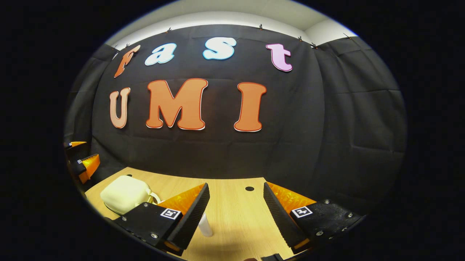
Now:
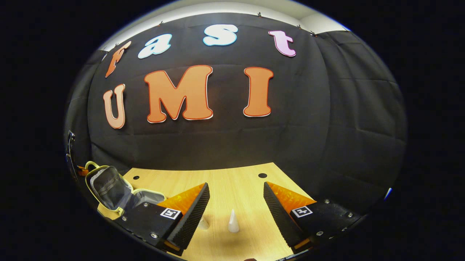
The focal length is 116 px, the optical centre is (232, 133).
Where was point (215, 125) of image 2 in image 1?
[207, 137]
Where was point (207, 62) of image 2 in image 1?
[204, 76]
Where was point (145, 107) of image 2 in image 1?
[145, 112]
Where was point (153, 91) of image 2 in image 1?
[154, 98]
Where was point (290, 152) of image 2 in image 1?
[281, 168]
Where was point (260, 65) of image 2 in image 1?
[254, 80]
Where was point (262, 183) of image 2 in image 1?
[246, 196]
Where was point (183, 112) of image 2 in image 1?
[178, 121]
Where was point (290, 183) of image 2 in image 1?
hidden
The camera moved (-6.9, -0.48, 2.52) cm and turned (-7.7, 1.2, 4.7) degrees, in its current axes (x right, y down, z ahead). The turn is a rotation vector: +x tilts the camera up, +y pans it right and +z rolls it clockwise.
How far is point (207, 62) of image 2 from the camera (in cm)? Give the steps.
Same point in image 1: (204, 76)
Lens distortion: too large to triangulate
Depth by eye ≈ 46.8 cm
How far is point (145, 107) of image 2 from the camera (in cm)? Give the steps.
Same point in image 1: (145, 112)
Lens distortion: too large to triangulate
Depth by eye ≈ 48.5 cm
